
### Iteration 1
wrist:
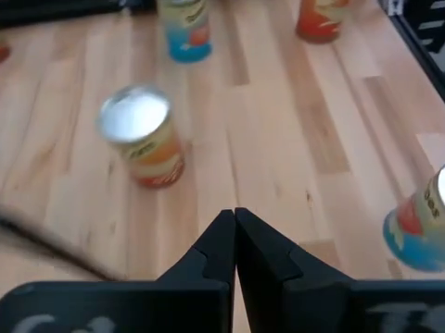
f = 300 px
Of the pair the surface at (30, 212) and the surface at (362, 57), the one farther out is the surface at (362, 57).
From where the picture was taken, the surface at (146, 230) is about 12 inches away.
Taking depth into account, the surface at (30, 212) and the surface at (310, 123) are 14 inches apart.
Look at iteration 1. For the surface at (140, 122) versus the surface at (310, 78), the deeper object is the surface at (310, 78).
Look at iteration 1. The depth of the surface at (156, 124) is 11 inches.

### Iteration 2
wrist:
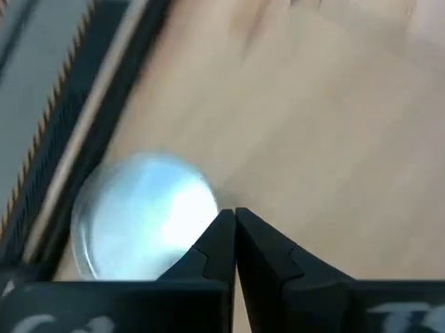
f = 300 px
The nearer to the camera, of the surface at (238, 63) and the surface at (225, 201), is the surface at (225, 201).
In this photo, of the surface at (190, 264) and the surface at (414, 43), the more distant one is the surface at (414, 43).

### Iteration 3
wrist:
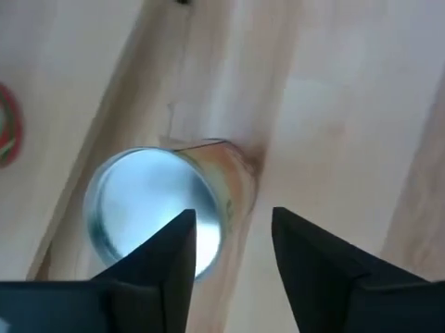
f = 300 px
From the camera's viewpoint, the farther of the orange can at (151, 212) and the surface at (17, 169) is the surface at (17, 169).
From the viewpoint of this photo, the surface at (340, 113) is 8 inches away.

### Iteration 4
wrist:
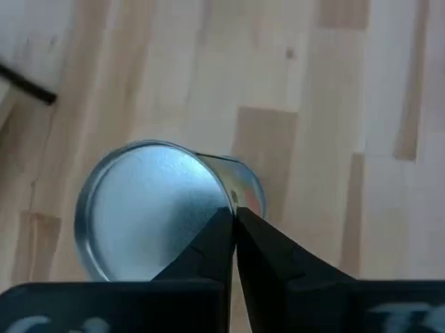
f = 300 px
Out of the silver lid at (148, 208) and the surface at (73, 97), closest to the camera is the silver lid at (148, 208).
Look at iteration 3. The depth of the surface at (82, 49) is 7 inches.
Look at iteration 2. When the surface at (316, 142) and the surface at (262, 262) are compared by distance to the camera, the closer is the surface at (262, 262).
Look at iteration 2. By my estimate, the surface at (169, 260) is 8 inches from the camera.
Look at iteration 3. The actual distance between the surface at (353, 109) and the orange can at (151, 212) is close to 6 inches.
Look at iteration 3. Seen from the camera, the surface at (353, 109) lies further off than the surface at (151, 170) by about 3 inches.
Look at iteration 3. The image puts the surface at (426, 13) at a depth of 7 inches.
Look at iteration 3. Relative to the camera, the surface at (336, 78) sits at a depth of 8 inches.
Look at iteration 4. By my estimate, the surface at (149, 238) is 4 inches from the camera.
